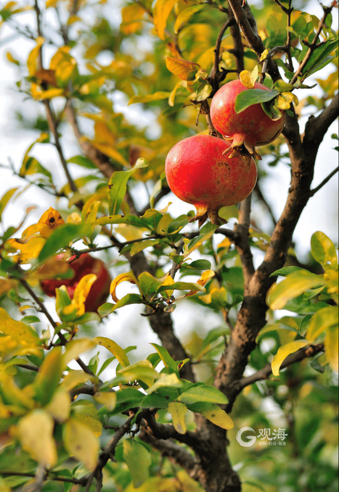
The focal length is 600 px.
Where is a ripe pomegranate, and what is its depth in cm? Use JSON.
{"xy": [209, 175], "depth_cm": 55.1}
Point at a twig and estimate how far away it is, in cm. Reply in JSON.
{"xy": [51, 322], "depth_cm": 50.8}
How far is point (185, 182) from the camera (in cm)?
55.9
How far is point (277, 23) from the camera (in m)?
0.676
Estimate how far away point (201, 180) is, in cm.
55.3
